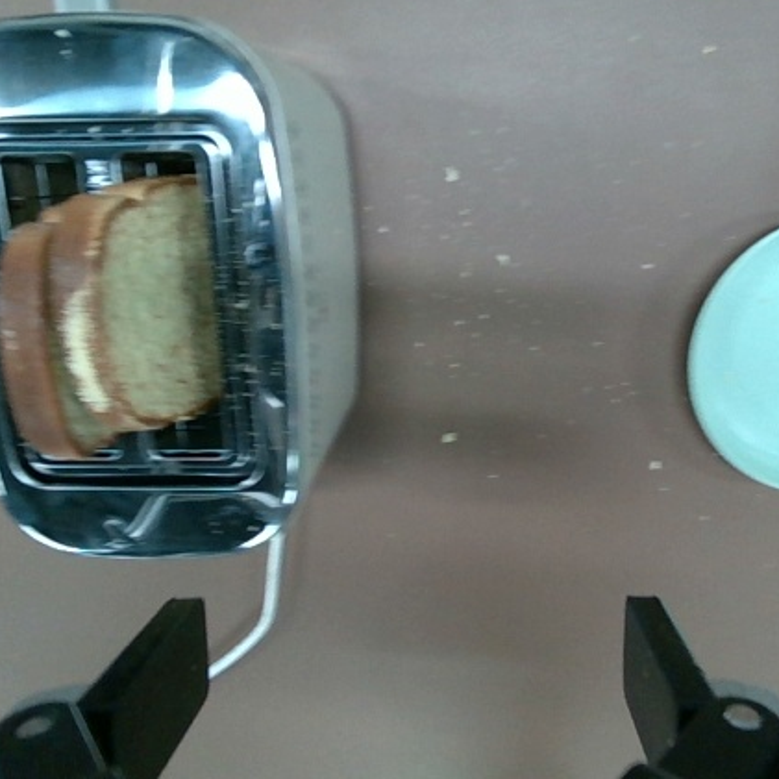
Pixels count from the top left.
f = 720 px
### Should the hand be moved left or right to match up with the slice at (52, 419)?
left

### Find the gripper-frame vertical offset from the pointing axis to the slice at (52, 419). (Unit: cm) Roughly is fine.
up by 2

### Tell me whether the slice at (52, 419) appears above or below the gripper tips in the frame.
above

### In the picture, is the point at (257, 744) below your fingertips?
yes

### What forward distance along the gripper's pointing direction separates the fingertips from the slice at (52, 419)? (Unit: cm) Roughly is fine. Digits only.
12

